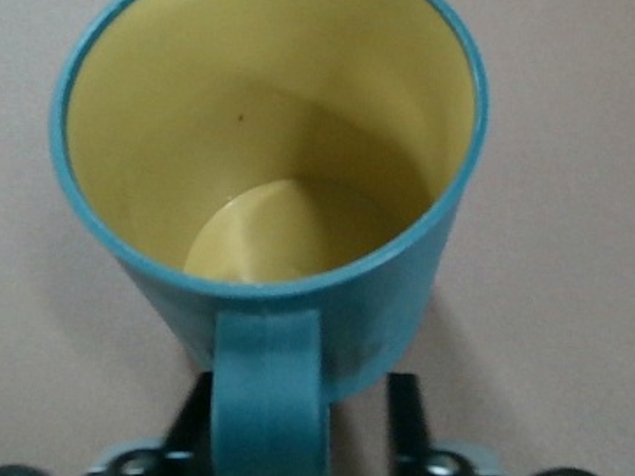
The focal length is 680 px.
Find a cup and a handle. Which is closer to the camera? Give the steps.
Cup: at (265, 155), depth ≈ 20.8 cm
Handle: at (302, 392), depth ≈ 10.5 cm
Comparison: 10.5 < 20.8
Closer: handle
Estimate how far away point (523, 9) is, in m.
0.272
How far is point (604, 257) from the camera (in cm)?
21.5
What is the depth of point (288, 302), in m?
0.106
